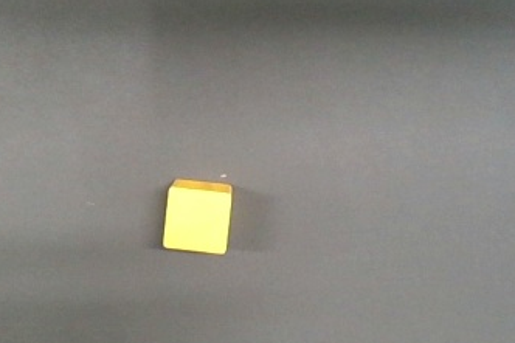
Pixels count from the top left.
Along the camera's viewing axis, the yellow block is 47.8 cm out.
The yellow block measures 5.0 cm across.
